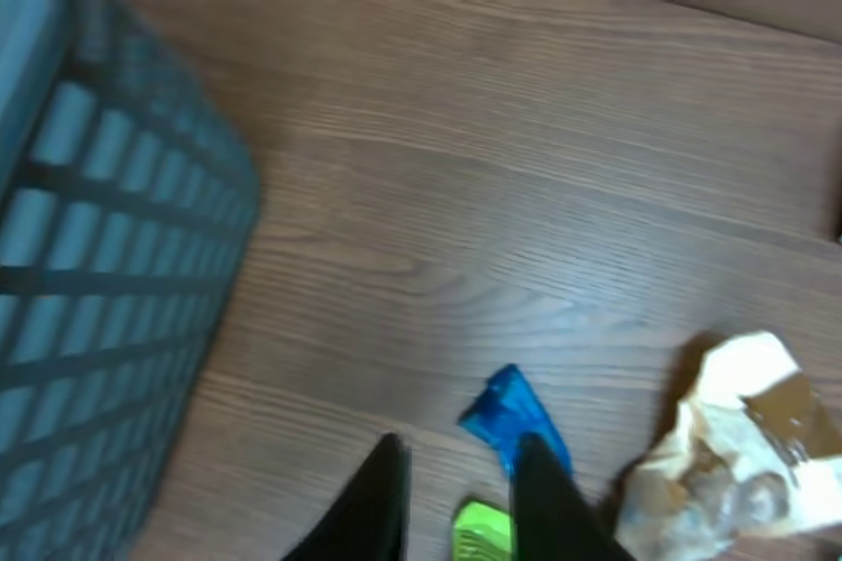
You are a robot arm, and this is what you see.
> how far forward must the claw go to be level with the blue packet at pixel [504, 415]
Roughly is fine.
8 inches.
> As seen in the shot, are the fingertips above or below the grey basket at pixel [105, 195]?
Below.
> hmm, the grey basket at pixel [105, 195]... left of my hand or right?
Left.
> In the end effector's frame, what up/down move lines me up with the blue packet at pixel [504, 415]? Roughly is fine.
Down by 7 inches.
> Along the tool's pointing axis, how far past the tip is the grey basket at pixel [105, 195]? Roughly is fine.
5 inches.
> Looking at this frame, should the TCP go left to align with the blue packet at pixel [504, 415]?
No.
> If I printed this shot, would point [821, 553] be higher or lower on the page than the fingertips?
Lower.
